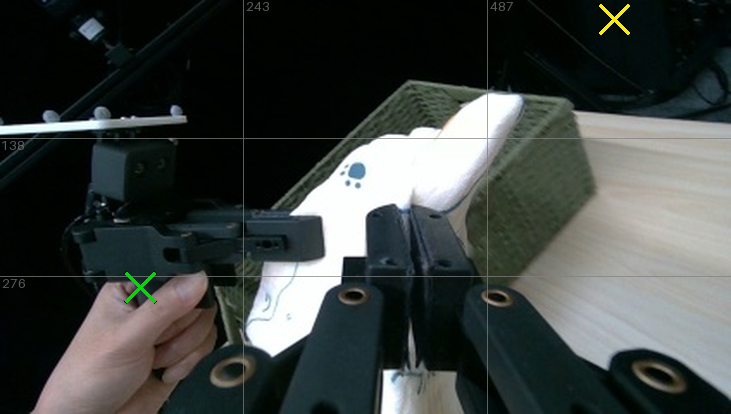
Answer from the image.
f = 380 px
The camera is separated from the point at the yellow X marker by 45.0 inches.
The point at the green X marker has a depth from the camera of 8.6 inches.
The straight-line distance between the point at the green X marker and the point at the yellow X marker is 56.4 inches.
